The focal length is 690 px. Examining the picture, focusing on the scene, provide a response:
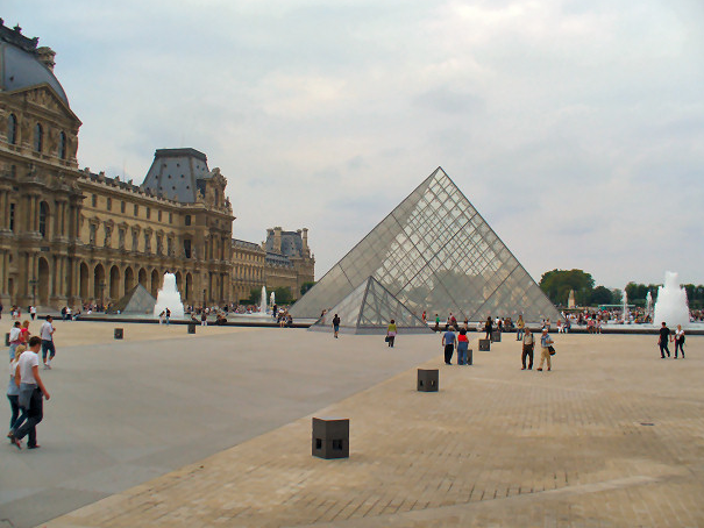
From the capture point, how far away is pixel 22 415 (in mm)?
7378

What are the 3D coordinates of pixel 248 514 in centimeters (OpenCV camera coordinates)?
(-79, 192, 522)

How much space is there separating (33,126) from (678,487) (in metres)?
59.8

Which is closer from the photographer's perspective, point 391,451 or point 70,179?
point 391,451

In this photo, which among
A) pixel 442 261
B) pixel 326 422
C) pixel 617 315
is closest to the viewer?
pixel 326 422

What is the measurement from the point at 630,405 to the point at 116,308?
47.7 metres

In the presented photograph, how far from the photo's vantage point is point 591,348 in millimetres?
24926

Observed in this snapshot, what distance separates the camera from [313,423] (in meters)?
7.41

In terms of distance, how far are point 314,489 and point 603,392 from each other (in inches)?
326

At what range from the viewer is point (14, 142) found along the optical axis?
181 feet

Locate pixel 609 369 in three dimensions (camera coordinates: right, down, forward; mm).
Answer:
(6356, 2604, 17011)

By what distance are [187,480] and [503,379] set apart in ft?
32.2

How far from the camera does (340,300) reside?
123 feet

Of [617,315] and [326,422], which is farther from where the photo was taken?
[617,315]

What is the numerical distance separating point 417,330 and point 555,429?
982 inches

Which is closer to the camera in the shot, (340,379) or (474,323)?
(340,379)

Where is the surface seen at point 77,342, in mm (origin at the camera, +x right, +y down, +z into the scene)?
(-9077, 2598, 22560)

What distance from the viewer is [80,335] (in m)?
26.8

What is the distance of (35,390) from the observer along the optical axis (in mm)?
7374

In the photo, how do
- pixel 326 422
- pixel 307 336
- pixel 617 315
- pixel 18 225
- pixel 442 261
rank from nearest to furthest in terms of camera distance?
pixel 326 422, pixel 307 336, pixel 442 261, pixel 18 225, pixel 617 315

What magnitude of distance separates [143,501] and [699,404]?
931 cm

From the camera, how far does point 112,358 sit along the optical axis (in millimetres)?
16783

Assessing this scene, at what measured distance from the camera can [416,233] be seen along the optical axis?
1658 inches
